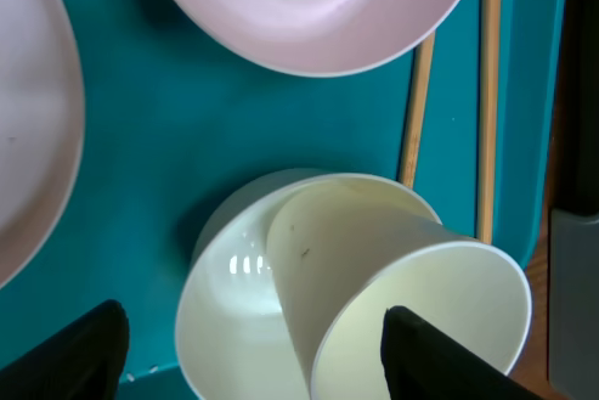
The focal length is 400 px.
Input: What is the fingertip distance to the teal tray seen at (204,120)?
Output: around 9.8 cm
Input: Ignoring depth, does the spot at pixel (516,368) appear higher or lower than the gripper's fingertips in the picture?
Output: lower
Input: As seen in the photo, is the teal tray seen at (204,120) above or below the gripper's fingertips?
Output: above
